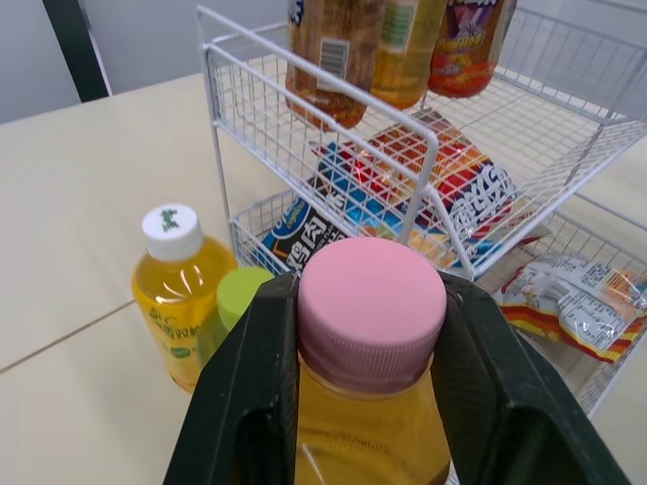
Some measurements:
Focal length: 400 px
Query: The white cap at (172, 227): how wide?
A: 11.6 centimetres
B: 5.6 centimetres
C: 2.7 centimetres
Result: C: 2.7 centimetres
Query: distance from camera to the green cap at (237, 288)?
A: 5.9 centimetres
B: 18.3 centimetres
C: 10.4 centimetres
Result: B: 18.3 centimetres
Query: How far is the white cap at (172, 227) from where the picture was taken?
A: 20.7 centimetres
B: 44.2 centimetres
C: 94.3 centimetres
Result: A: 20.7 centimetres
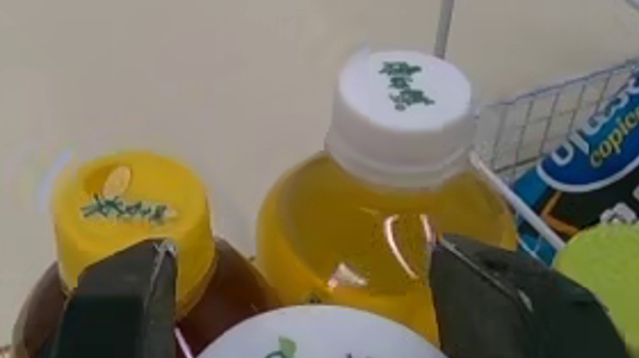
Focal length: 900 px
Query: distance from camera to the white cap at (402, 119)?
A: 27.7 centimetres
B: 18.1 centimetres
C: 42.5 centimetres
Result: B: 18.1 centimetres
